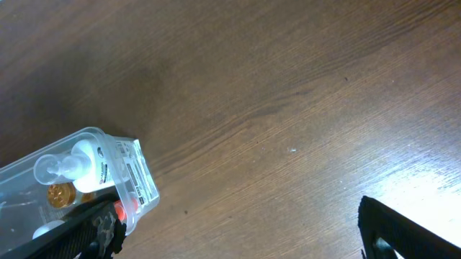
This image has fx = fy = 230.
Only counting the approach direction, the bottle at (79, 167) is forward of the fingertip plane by 14.1 cm.
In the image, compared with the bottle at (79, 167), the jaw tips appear lower.
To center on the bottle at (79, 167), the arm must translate left.
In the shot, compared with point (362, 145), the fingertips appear lower.
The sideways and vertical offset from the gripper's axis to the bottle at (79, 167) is 16.5 cm left and 7.4 cm down.
